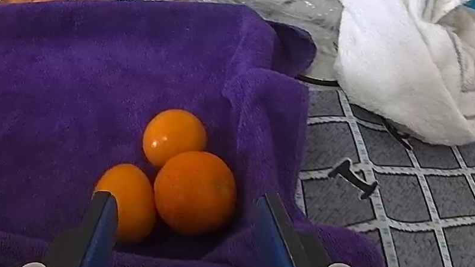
narrower than 2 cm, the large orange @ (194, 188)?
(A) Yes
(B) No
(B) No
Could you figure out which of the white cloth @ (413, 61) and the purple towel @ (44, 96) is farther away?
(A) the white cloth
(B) the purple towel
(B) the purple towel
